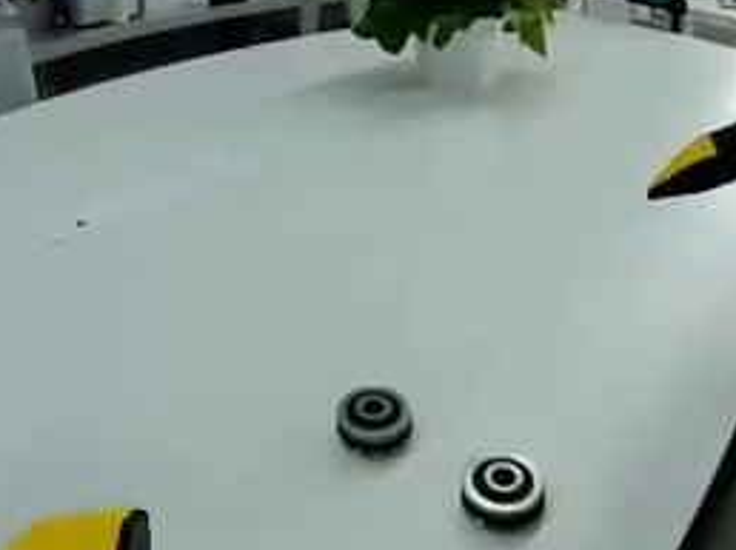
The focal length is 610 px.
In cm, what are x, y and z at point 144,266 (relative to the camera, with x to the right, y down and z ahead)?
(-19.9, -0.5, 50.8)

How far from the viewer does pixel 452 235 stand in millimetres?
540

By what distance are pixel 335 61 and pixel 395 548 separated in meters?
1.028

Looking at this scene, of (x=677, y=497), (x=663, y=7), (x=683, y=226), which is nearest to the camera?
(x=677, y=497)

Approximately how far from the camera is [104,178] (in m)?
0.678

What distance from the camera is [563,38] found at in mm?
1422

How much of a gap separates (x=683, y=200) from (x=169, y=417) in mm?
551

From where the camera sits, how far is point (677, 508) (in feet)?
0.909

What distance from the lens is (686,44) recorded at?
1.519 m

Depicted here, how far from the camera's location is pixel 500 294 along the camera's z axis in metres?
0.459

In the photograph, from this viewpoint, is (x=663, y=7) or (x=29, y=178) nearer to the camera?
(x=29, y=178)

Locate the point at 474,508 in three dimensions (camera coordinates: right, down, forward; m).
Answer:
(0.048, 0.116, 0.280)

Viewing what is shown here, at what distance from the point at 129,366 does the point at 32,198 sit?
37.1cm

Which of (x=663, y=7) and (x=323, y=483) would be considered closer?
(x=323, y=483)

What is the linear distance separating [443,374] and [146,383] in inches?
7.83

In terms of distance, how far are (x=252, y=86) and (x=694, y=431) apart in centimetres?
89.4

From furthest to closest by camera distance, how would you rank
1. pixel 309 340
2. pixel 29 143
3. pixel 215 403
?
pixel 29 143, pixel 309 340, pixel 215 403

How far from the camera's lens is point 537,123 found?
81.0cm

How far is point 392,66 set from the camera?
3.631 feet

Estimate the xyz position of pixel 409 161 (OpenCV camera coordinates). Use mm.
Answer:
(46, -132, 691)

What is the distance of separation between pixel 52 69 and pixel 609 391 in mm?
2702

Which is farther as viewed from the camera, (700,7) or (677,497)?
(700,7)

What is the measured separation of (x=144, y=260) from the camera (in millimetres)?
518
